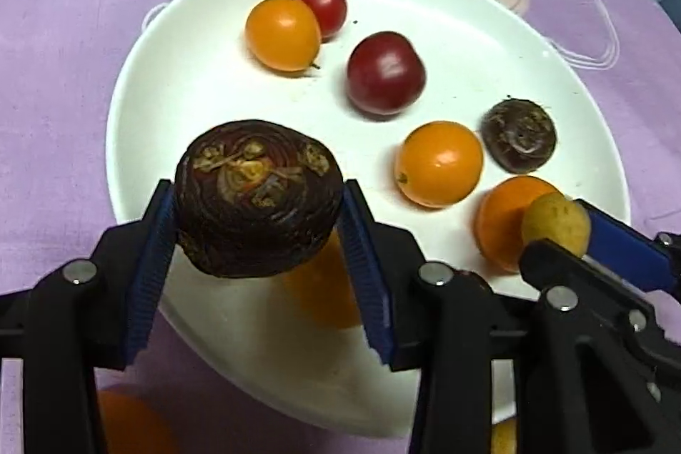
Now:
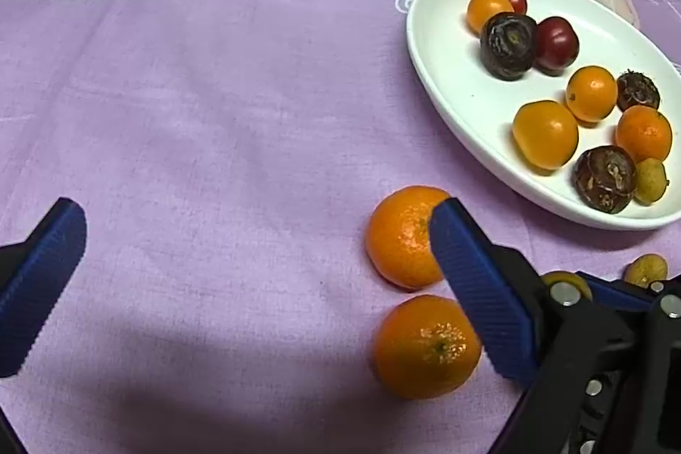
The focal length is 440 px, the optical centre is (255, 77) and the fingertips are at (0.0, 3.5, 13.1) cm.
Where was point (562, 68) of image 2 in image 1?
[398, 110]
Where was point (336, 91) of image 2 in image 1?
[38, 193]
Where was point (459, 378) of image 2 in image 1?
out of view
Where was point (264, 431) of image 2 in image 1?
out of view
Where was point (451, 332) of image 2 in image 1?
out of view
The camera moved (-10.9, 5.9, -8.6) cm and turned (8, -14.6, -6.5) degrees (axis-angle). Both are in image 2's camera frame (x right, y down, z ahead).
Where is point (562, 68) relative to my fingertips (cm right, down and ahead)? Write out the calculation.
Match in image 1: (398, 110)
Lens distortion: significant, but it mostly cancels in the depth
Corrected for the turn = (398, 110) rotated by (-8, 14.6, 6.5) degrees = (533, 207)
Shift in y = 207 - 68 = 139 px
Pixels from centre = 207 - 77 = 130 px
Depth = (focal length * move down - pixels from centre * move ahead) / shift = (440 * 5.9 - 130 * (-8.6)) / 139 = (2596 - (-1118)) / 139 = 3714 / 139 = 26.7 cm
Right of the camera ~ 22.6 cm
Down from the camera ~ -0.7 cm
Offset = (right, down, depth) - fingertips = (22.6, -0.7, 26.7) - (0.0, 3.5, 13.1) = (22.6, -4.2, 13.6) cm
Would the fingertips close on that exact spot? no
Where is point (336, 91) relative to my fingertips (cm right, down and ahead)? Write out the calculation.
Match in image 1: (38, 193)
Lens distortion: too large to triangulate
Depth ~ 26.6 cm
Right of the camera = (x - centre x) * depth / focal length = (336 - 255) * 26.6 / 440 = 4.9 cm
Down from the camera = (y - centre y) * depth / focal length = (91 - 77) * 26.6 / 440 = 0.8 cm
Offset = (right, down, depth) - fingertips = (4.9, 0.8, 26.6) - (0.0, 3.5, 13.1) = (4.9, -2.7, 13.5) cm
Would the fingertips close on that exact spot? no
